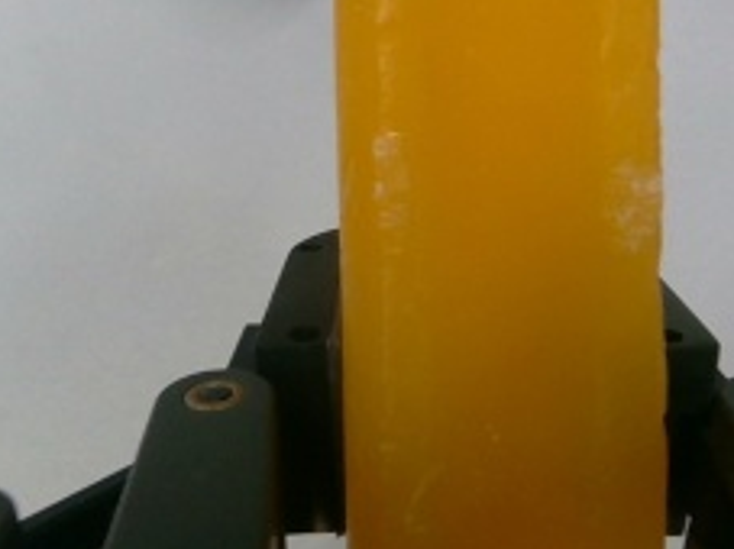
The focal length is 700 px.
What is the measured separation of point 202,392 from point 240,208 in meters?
0.13

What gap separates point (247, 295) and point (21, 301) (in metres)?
0.07

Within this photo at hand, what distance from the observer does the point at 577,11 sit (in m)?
0.07

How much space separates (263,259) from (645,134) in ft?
0.48

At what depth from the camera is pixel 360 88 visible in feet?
0.24

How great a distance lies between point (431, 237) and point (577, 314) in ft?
0.06

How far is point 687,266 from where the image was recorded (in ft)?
0.65

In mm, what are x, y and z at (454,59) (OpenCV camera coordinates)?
(9, -21, 71)

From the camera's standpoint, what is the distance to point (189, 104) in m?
0.21

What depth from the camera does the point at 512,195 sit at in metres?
0.07

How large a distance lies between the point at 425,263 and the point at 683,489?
43 mm

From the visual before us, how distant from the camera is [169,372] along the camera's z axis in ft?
0.66

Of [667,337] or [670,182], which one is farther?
[670,182]

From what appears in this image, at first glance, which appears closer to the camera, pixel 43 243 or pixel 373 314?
pixel 373 314

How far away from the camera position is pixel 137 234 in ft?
0.68

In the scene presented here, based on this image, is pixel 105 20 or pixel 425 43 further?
pixel 105 20

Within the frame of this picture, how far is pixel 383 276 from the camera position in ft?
0.24

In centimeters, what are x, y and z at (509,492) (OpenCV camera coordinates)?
(1.5, 2.3, 7.1)

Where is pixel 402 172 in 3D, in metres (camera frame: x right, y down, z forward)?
(0.004, -0.010, 0.071)

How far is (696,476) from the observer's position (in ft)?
0.26

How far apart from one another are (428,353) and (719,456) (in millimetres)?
34
